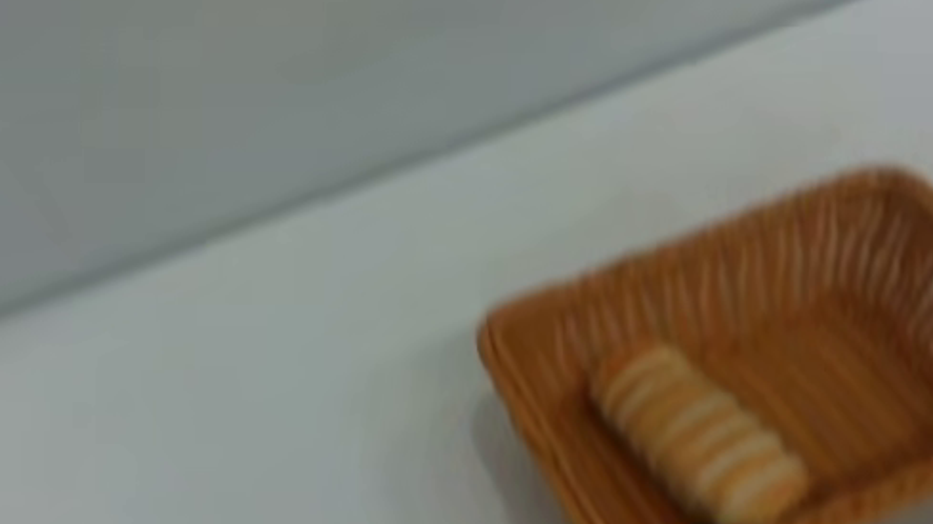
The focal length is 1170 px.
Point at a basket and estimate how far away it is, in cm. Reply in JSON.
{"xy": [903, 269], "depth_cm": 72.0}
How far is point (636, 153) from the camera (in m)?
0.860
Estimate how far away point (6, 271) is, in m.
0.818
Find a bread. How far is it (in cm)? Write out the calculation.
Pixel: (697, 441)
Endpoints: (657, 478), (736, 398)
Size in pixels = √((736 - 657)² + (478 - 398)²) = 112 px
Physical size ≈ 6.3 cm
Depth = focal length × physical size / size in pixels = 1170 × 6.3 / 112 = 65.8 cm
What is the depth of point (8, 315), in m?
0.813
